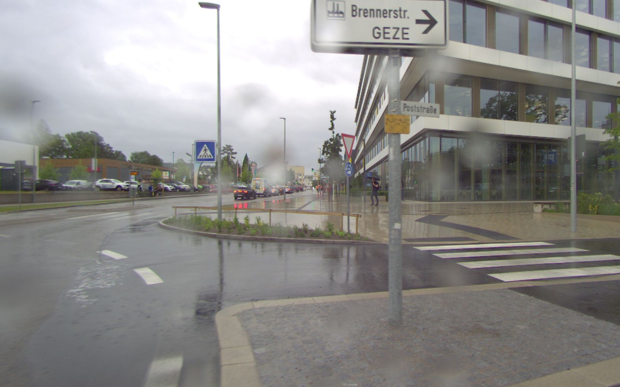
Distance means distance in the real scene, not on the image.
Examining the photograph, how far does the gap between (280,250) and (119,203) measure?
16176 millimetres

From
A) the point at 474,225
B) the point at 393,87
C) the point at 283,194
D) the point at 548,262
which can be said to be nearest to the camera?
the point at 393,87

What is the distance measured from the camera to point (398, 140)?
4.18 metres

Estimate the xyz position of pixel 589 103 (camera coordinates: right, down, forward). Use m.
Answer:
(25.22, -7.81, 32.14)

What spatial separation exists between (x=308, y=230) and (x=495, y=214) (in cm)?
839

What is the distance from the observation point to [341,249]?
1144cm

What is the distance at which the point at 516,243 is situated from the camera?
28.5 ft

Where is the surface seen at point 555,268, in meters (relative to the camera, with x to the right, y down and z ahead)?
(4.30, 1.26, 6.29)

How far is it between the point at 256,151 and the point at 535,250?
1021 centimetres

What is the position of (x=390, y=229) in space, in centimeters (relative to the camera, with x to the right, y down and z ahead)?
(88, 38, 401)

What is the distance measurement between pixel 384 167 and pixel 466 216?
11.0 m

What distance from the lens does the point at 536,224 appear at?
1187 cm

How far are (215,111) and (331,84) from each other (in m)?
11.0

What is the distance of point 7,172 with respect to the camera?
3353 cm

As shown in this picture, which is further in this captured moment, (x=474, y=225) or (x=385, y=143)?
(x=474, y=225)

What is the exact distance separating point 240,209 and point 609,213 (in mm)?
15066

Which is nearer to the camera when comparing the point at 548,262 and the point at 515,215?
the point at 548,262

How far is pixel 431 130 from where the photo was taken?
4163mm

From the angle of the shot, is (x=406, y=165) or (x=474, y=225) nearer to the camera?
(x=406, y=165)

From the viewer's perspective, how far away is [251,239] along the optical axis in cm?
1109

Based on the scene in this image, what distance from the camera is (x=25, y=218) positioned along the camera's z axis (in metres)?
14.9

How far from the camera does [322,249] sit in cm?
1192

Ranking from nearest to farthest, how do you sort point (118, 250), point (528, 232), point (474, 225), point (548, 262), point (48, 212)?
point (548, 262) → point (118, 250) → point (528, 232) → point (474, 225) → point (48, 212)
